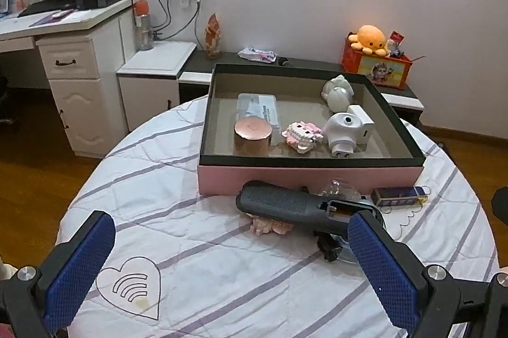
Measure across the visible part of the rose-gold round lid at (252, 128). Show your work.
Physical size ≈ 4.4 cm
Edges: (234, 128), (272, 128)
Apparent size = 272 - 234 = 38 px
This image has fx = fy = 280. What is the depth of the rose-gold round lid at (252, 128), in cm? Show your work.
Depth = focal length * physical size / apparent size = 280 * 4.4 / 38 = 32.4 cm
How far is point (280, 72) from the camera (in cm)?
47.4
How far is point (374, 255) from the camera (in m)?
0.084
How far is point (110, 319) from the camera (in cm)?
19.0
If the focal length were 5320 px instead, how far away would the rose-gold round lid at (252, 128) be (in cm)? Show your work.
Depth = focal length * physical size / apparent size = 5320 * 4.4 / 38 = 616.0 cm
